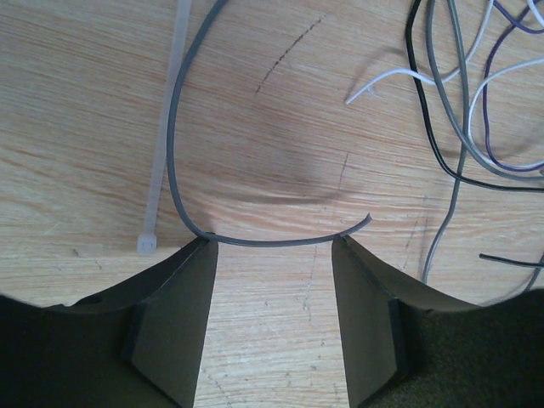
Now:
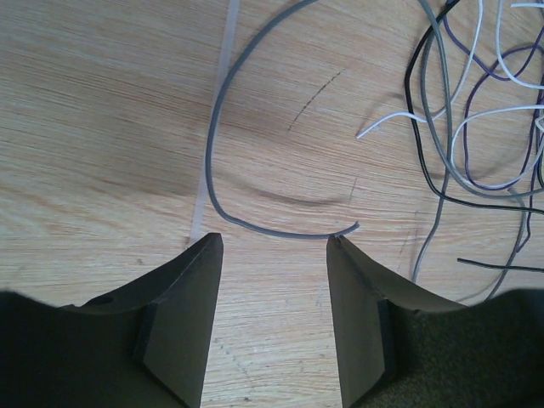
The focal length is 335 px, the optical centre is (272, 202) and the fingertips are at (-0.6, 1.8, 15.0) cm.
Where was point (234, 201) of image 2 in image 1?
[192, 180]
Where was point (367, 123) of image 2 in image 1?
[359, 85]
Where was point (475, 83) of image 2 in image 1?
[497, 38]
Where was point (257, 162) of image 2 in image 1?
[218, 132]
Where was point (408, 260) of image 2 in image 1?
[416, 256]
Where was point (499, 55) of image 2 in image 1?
[529, 0]
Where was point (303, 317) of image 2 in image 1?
[288, 322]
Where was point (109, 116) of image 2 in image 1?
[19, 68]
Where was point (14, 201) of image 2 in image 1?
out of view
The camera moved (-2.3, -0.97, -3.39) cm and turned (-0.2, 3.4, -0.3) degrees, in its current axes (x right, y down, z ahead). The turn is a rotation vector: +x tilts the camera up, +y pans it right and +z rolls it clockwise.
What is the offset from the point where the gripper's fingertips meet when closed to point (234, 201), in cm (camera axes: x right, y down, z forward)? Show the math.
Match in image 1: (192, 180)
Lens distortion: small
Corrected for the turn = (192, 180) rotated by (0.2, -3.4, 0.3) degrees = (171, 178)
Parallax in x = 171 - 234 = -63 px
Pixels from centre = 171 - 272 = -101 px
Depth = (focal length * move right - pixels from centre * move ahead) / parallax = (335 * (-2.3) - (-101) * (-3.39)) / (-63) = (-770.5 - 342.39) / (-63) = -1112.89 / (-63) = 17.7 cm
Right of the camera = (x - centre x) * depth / focal length = (234 - 272) * 17.7 / 335 = -2.0 cm
Down from the camera = (y - centre y) * depth / focal length = (201 - 202) * 17.7 / 335 = -0.1 cm
From the fingertips = (right, down, depth) - fingertips = (-2.0, -0.1, 17.7) - (-0.6, 1.8, 15.0) = (-1.4, -1.9, 2.7) cm
Between the fingers? no
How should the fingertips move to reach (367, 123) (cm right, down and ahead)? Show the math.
Match in image 1: (359, 85)
Lens distortion: small
Corrected for the turn = (359, 85) rotated by (0.2, -3.4, 0.3) degrees = (339, 86)
Parallax in y = 86 - 123 = -37 px
Pixels from centre = 86 - 202 = -116 px
Depth = (focal length * move down - pixels from centre * move ahead) / parallax = (335 * (-0.97) - (-116) * (-3.39)) / (-37) = (-324.95 - 393.24) / (-37) = -718.19 / (-37) = 19.4 cm
Right of the camera = (x - centre x) * depth / focal length = (367 - 272) * 19.4 / 335 = 5.5 cm
Down from the camera = (y - centre y) * depth / focal length = (123 - 202) * 19.4 / 335 = -4.6 cm
From the fingertips = (right, down, depth) - fingertips = (5.5, -4.6, 19.4) - (-0.6, 1.8, 15.0) = (6.1, -6.4, 4.4) cm
Between the fingers? no
